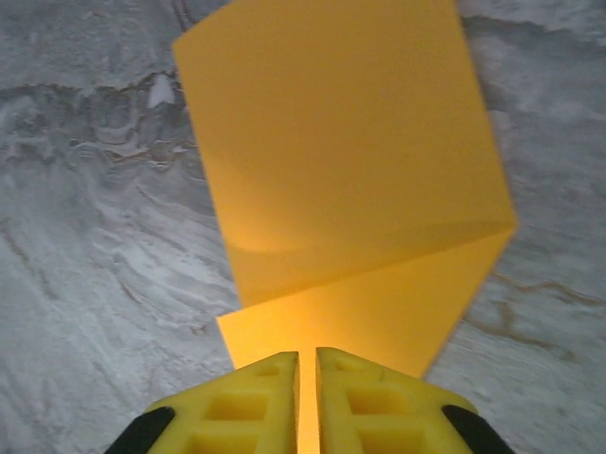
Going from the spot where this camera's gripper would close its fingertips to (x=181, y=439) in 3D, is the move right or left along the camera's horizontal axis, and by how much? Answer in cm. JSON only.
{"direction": "left", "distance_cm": 2.0}

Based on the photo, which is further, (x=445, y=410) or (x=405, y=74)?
(x=405, y=74)

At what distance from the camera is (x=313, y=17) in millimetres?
128

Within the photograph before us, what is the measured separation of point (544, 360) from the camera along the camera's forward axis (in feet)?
0.337

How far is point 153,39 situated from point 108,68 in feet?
0.151

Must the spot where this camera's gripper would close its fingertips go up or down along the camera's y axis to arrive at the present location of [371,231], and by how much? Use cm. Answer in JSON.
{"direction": "up", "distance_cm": 3.4}

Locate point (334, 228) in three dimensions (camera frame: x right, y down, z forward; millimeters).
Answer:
(10, 0, 127)

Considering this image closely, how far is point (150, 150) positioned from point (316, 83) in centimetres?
11.7

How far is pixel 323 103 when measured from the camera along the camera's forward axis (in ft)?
0.417

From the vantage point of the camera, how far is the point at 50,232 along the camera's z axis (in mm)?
263

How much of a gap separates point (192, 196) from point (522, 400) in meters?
0.156

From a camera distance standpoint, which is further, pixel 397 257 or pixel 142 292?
pixel 142 292

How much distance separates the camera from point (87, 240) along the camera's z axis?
9.29 inches

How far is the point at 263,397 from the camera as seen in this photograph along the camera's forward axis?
6.9 centimetres

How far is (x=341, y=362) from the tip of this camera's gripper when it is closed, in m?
0.015

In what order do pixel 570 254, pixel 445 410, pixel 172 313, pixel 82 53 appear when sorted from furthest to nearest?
pixel 82 53
pixel 172 313
pixel 570 254
pixel 445 410

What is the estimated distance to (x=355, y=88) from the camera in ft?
0.406

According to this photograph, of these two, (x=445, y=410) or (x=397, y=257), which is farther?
(x=397, y=257)

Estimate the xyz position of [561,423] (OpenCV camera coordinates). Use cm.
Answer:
(7.0, 5.4, 10.0)

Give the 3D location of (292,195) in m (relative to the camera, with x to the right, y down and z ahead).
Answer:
(-0.004, -0.011, 0.131)

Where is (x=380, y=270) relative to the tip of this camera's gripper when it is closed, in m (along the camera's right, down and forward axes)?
(0.024, -0.021, 0.028)

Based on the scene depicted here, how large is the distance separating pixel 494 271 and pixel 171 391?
6.40 inches

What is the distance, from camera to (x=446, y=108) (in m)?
0.115

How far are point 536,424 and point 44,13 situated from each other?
384mm

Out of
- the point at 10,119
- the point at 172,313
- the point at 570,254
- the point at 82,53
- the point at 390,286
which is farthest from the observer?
the point at 10,119

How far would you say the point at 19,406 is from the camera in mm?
282

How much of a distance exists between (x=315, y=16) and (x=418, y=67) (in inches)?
1.60
